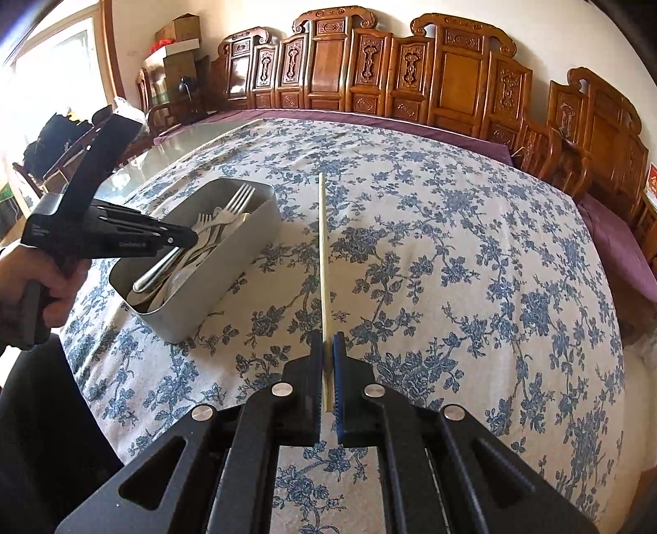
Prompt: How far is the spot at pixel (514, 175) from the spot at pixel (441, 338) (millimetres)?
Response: 505 mm

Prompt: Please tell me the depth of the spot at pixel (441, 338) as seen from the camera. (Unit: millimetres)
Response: 210 mm

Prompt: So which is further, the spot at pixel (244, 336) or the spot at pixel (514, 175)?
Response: The spot at pixel (514, 175)

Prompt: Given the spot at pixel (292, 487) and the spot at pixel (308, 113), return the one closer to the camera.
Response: The spot at pixel (292, 487)

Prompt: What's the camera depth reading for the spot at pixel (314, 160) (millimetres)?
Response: 467 mm

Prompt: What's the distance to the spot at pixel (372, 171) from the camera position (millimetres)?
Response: 428 mm

